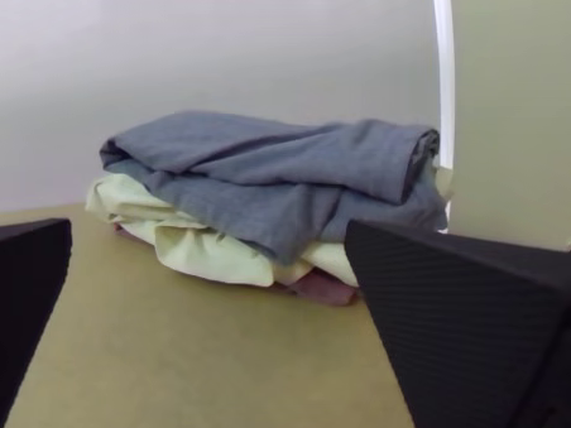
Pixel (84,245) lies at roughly 0.42 meters from the camera.
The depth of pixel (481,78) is 0.69 meters.
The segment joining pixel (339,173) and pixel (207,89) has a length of 0.38 meters.
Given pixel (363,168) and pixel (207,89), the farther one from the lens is pixel (207,89).
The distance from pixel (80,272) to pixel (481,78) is 0.69 meters.
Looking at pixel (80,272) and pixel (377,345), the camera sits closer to pixel (377,345).
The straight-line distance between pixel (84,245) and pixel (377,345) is 0.31 meters.
